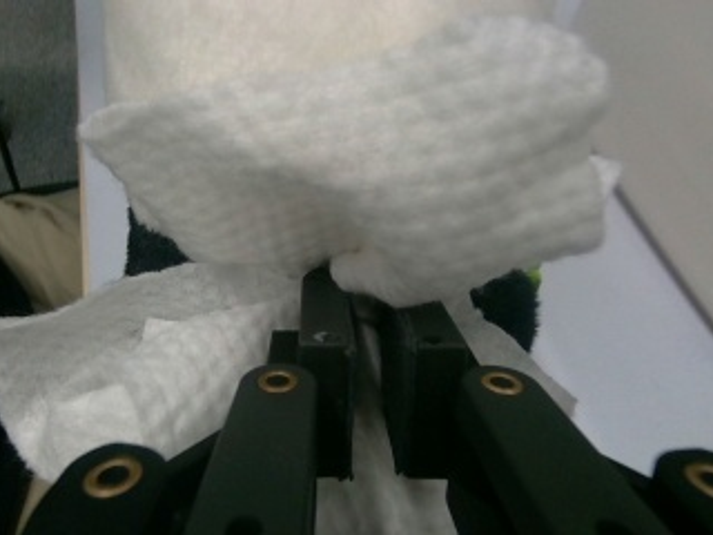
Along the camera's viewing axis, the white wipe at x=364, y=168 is 77 millimeters out.
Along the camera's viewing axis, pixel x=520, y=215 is 76 millimeters out.
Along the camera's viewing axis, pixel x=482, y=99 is 72 millimeters out.
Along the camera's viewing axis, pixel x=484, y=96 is 72 millimeters out.
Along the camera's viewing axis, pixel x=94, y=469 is 54 millimeters out.
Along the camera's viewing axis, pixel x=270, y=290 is 119 millimeters out.
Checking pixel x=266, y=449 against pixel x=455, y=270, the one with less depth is pixel x=266, y=449.
